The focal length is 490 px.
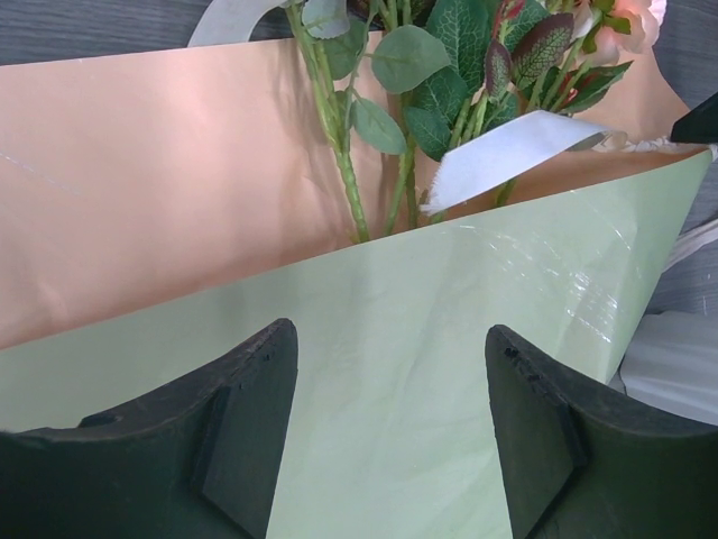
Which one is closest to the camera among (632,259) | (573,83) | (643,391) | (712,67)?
(632,259)

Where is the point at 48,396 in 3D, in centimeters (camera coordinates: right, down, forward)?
(-11.6, 4.8, 19.0)

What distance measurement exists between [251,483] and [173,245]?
150 millimetres

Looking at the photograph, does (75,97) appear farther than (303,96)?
No

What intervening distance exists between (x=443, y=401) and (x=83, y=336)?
0.16 metres

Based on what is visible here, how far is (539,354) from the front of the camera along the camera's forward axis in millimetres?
106

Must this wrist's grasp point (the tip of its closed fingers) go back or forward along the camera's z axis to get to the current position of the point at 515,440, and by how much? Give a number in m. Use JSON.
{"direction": "back", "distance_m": 0.045}

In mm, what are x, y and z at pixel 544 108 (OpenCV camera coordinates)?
(112, -97, 282)

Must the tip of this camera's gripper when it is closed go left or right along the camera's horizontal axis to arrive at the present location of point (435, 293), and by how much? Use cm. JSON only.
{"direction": "right", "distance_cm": 2.7}

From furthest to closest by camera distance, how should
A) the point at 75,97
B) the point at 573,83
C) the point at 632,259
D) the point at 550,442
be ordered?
the point at 573,83 > the point at 632,259 > the point at 75,97 > the point at 550,442

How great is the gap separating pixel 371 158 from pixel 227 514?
0.20 meters

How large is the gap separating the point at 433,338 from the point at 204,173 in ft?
0.43

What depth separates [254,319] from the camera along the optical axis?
210 millimetres

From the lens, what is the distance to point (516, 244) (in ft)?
0.75

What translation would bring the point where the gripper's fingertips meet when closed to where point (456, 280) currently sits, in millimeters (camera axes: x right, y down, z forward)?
(37, -14, 80)

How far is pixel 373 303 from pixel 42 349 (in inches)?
5.10

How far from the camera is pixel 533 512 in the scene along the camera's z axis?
9.1 cm

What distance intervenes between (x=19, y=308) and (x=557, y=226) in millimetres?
240

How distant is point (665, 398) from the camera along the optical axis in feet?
1.01

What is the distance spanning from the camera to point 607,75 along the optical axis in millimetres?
270

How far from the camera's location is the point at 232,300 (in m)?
0.21

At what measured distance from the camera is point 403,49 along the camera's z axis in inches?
8.33

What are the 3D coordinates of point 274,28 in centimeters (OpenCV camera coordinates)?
(-4.1, -11.8, 24.0)

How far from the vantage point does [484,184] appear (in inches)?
9.35

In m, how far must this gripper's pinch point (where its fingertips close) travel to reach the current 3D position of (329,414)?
0.09

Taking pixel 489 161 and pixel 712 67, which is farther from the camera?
pixel 712 67

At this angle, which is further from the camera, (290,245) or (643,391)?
(643,391)
